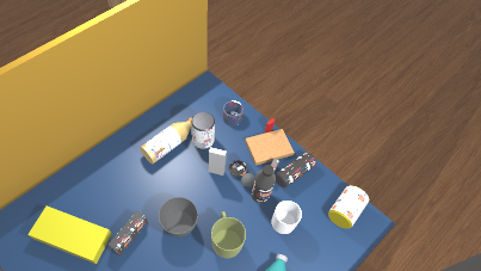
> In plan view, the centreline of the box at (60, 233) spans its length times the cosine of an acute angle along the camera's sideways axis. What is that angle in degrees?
18 deg
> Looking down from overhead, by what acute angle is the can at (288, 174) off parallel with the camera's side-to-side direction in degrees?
40 deg
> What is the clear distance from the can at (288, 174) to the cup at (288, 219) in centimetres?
7 cm
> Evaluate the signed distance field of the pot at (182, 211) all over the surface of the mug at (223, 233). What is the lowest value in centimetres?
5 cm
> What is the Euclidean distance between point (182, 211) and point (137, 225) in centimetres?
14 cm
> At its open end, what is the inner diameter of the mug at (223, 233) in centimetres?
9 cm
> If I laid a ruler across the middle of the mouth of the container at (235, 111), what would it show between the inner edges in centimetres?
6 cm
